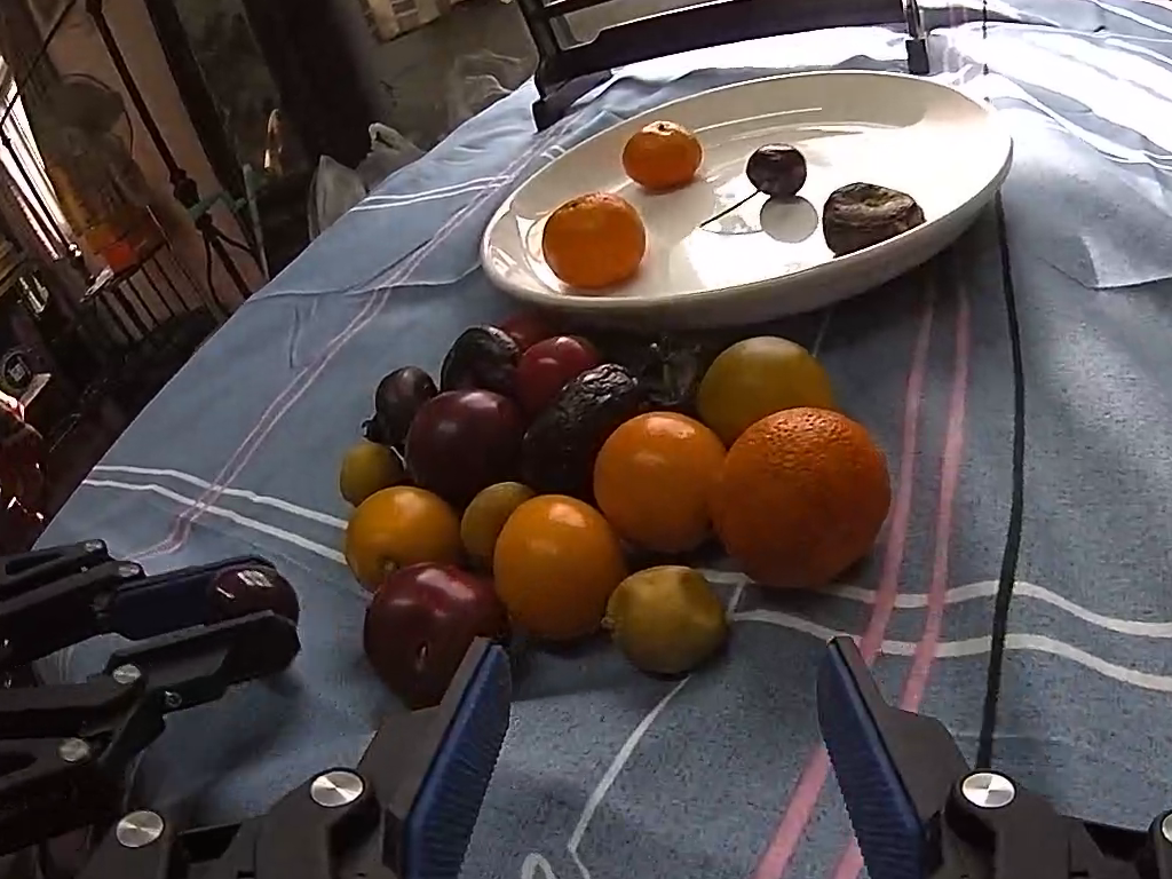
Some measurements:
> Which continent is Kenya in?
Kenya is in Africa.
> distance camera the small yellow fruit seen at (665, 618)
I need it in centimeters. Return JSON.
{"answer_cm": 15.7}
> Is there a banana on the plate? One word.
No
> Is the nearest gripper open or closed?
It's open.
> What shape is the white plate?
The white plate is oval.
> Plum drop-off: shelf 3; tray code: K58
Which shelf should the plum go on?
Shelf 3
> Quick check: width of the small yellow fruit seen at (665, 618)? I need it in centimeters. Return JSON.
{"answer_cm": 2.6}
